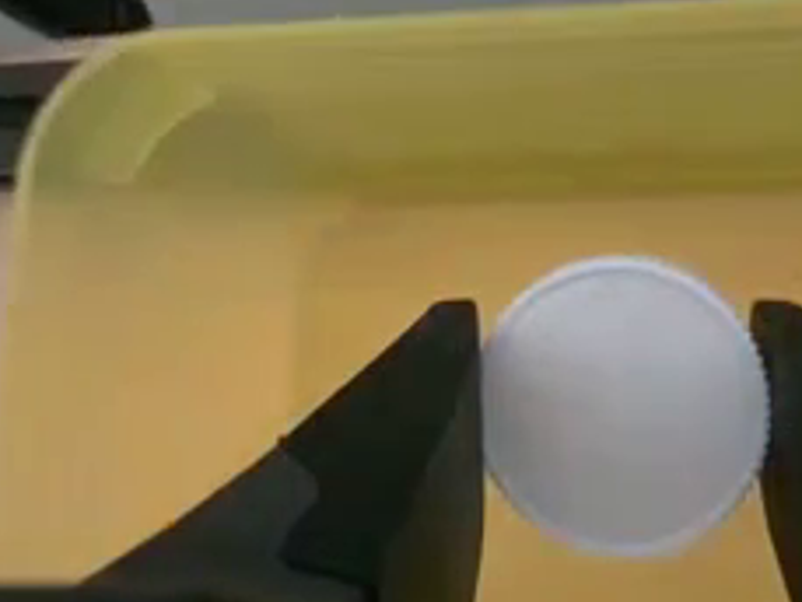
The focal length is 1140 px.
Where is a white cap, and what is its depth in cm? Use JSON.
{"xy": [625, 383], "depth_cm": 9.7}
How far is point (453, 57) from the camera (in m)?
0.140
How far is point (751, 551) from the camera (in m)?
0.172
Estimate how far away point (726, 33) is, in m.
0.129
